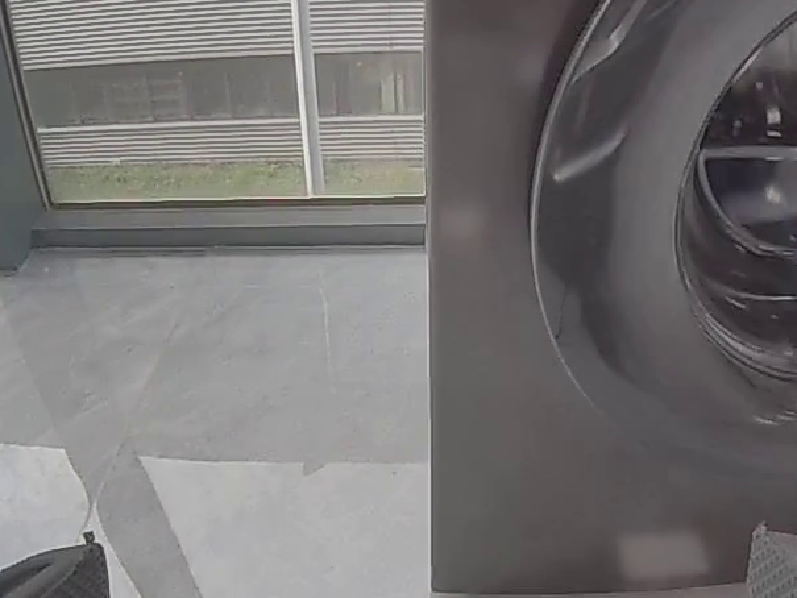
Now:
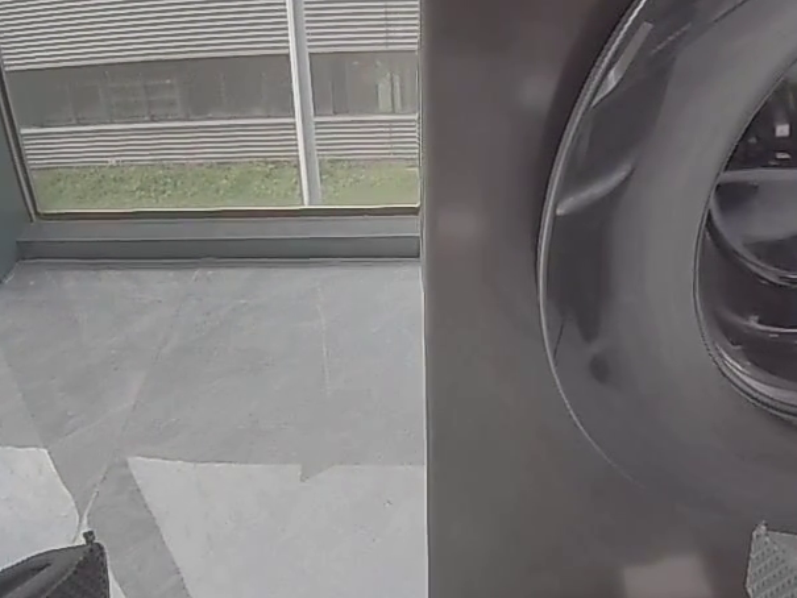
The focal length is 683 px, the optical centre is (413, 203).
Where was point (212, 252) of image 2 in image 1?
[221, 241]
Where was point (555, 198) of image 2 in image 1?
[543, 171]
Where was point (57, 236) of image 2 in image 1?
[71, 225]
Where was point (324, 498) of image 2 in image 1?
[331, 473]
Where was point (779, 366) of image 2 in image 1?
[761, 336]
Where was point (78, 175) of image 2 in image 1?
[84, 172]
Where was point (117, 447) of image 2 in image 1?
[131, 422]
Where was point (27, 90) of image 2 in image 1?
[39, 89]
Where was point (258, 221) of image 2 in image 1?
[266, 211]
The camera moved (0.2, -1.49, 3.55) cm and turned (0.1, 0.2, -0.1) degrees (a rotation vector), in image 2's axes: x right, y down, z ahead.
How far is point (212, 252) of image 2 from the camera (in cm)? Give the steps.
In image 1: (221, 241)
Lens distortion: small
Corrected for the turn = (221, 241) rotated by (-0.1, -0.2, 0.1) degrees = (218, 242)
Shift in y = 242 − 252 = -10 px
Pixels from centre = 242 − 203 = 39 px
Depth = (focal length × move down − pixels from centre × move ahead) / shift = (683 × (-1.49) − 39 × 3.55) / (-10) = (-1017.67 − 138.45) / (-10) = -1156.12 / (-10) = 115.6 cm
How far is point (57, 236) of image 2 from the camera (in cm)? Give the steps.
In image 1: (71, 225)
Lens distortion: too large to triangulate
Estimated depth ≈ 117.2 cm
